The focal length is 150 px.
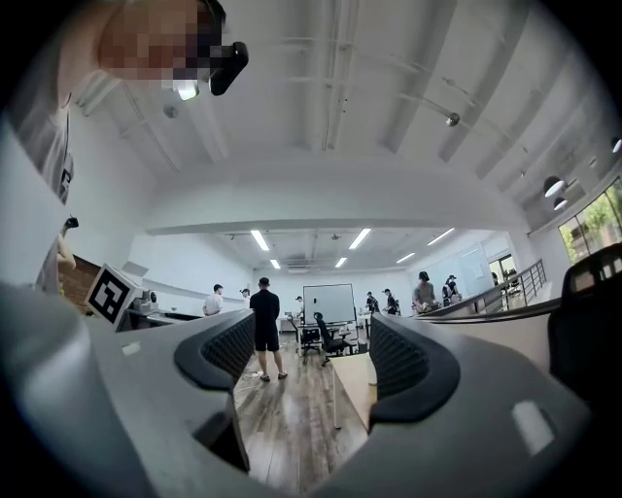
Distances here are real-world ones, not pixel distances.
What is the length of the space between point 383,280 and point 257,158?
599.3 centimetres

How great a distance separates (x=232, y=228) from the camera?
5.478ft

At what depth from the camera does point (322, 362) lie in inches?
104.63

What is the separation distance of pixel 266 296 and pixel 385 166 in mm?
2868

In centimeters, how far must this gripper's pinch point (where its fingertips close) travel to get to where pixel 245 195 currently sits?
189.8

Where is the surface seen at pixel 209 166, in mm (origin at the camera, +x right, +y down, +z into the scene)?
(-1600, -1236, 1916)

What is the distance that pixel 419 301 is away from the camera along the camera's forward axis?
259.7 cm

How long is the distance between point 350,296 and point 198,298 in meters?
3.811

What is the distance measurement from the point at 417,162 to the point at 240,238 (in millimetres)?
4999

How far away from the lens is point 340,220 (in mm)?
1655

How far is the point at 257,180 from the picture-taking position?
1801 millimetres

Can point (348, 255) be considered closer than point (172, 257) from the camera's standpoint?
No

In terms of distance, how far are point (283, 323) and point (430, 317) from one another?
621.7cm

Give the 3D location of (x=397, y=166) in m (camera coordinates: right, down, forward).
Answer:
(1.461, -1.294, 2.074)

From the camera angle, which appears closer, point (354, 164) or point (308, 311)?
point (354, 164)

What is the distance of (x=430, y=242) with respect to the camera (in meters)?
4.604

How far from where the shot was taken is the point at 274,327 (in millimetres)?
2248

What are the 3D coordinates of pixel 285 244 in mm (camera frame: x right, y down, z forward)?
(-909, 1, 5323)

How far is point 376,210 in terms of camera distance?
5.536ft

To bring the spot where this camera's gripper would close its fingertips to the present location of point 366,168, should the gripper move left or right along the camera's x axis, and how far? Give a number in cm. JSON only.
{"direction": "right", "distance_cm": 85.5}

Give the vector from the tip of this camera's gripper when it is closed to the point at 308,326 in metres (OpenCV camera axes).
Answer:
(-0.030, 1.881, 3.116)

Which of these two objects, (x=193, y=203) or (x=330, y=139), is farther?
(x=330, y=139)

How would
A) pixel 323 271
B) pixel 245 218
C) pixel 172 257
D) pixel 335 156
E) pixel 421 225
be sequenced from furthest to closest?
pixel 323 271, pixel 172 257, pixel 335 156, pixel 421 225, pixel 245 218

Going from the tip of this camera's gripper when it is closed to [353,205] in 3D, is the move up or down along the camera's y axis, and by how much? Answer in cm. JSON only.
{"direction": "up", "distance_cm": 51.9}

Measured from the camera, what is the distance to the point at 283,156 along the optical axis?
2.006 meters

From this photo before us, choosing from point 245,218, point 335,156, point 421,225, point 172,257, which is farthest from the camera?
point 172,257

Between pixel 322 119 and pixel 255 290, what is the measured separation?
19.904 ft
